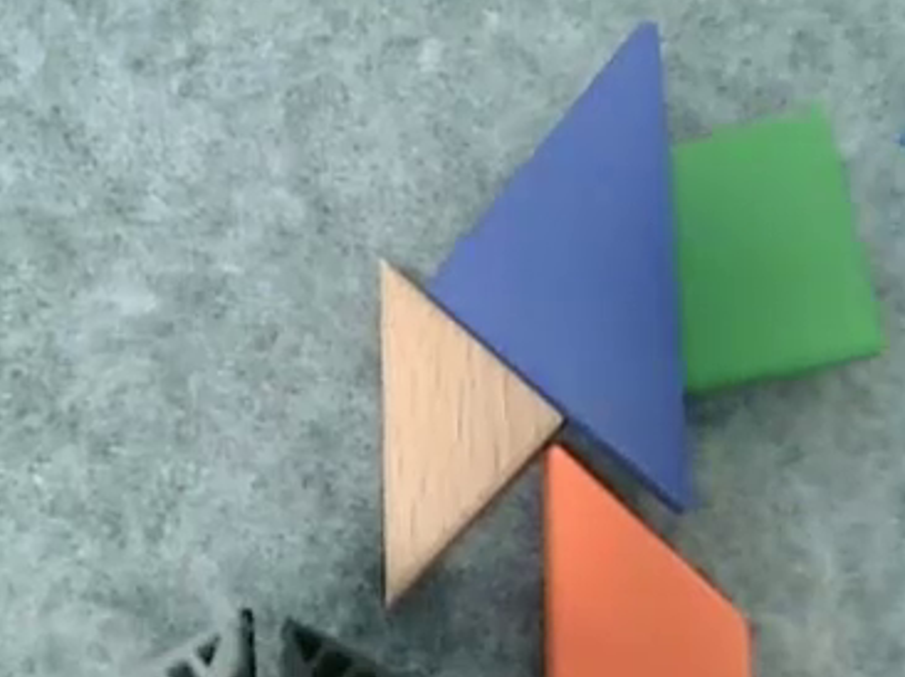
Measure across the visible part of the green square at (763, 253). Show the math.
Actual size ≈ 3.3 cm
Endpoints: (735, 124), (790, 377)
Apparent size = √((790 - 735)² + (377 - 124)²) = 259 px
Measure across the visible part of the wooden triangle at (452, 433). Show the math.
Actual size ≈ 2.1 cm
Endpoints: (384, 433), (557, 433)
Apparent size = 557 - 384 = 173 px
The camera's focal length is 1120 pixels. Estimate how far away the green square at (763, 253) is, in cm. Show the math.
Distance = focal length × actual size / apparent size = 1120 × 3.3 / 259 = 14.3 cm
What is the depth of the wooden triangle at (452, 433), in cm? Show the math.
Distance = focal length × actual size / apparent size = 1120 × 2.1 / 173 = 13.6 cm
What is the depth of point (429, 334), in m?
0.137
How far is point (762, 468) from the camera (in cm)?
14.7
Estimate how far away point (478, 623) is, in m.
0.142
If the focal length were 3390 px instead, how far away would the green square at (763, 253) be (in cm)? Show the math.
Distance = focal length × actual size / apparent size = 3390 × 3.3 / 259 = 43.2 cm
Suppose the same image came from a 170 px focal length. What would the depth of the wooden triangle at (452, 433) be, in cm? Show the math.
Distance = focal length × actual size / apparent size = 170 × 2.1 / 173 = 2.1 cm
